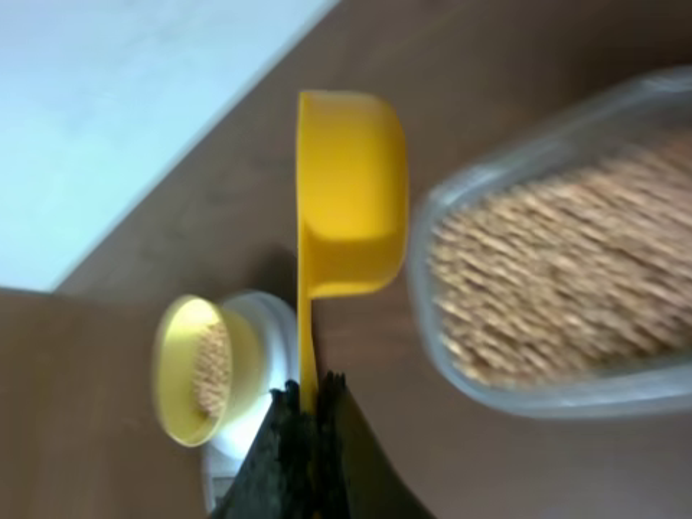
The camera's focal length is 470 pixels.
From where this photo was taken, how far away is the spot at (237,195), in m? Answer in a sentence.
In camera coordinates, the spot at (237,195) has a depth of 0.532 metres.

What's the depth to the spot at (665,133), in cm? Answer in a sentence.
Relative to the camera, the spot at (665,133) sits at a depth of 21.4 centimetres.

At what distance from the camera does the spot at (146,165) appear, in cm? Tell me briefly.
The depth of the spot at (146,165) is 65.2 centimetres.

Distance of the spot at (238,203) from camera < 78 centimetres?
yes

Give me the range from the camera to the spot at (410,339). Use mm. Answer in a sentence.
From where the picture was taken, the spot at (410,339) is about 339 millimetres away.

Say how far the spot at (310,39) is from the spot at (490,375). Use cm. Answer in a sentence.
In the real scene, the spot at (310,39) and the spot at (490,375) are separated by 39.8 centimetres, point to point.

